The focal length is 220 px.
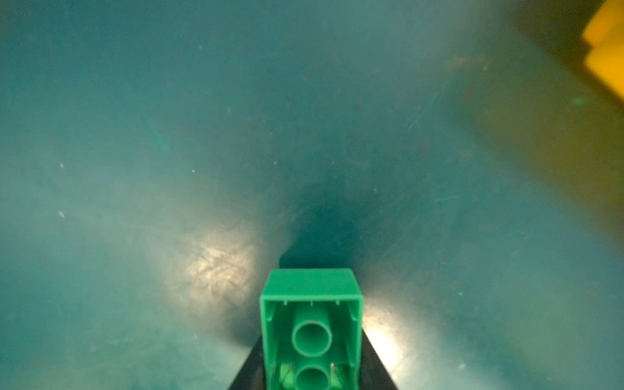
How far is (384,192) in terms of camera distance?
85 mm

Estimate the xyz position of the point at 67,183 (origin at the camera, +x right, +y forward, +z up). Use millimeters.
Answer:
(-93, 85, 11)

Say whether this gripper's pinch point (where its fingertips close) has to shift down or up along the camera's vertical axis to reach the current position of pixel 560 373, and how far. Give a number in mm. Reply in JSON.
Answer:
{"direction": "down", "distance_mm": 18}

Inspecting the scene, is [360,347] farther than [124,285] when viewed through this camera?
No

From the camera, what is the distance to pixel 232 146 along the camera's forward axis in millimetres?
82

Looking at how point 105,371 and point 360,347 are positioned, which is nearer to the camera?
point 360,347

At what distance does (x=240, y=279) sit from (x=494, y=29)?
0.126 meters

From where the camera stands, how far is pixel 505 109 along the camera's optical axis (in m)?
0.079

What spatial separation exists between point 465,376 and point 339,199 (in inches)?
3.88

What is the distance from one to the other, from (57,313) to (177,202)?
7.5 cm

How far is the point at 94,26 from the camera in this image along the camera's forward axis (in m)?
0.075

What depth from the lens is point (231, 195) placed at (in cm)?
8.5

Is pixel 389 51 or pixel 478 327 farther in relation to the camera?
pixel 478 327

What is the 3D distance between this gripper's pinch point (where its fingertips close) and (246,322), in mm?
27

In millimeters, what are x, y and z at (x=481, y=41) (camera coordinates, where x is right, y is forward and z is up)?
(60, 75, 54)

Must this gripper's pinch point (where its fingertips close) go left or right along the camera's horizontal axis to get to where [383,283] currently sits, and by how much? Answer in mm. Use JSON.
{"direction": "right", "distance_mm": 33}

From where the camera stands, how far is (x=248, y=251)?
0.090m

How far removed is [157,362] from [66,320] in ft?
0.142

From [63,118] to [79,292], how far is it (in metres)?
0.067

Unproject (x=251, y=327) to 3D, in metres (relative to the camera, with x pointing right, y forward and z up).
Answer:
(-0.025, 0.096, -0.048)

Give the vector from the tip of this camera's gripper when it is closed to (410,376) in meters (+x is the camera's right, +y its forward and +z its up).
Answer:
(0.049, 0.007, -0.021)

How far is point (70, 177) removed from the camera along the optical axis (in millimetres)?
84

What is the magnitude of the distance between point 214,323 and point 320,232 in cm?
6.0

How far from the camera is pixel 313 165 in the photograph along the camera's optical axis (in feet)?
0.273

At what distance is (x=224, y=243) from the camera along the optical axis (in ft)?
0.292
